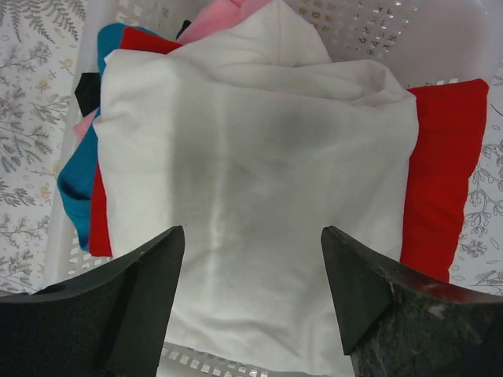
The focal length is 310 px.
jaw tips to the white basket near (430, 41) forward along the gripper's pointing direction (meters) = 0.133
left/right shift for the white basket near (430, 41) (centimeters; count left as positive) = -12.2
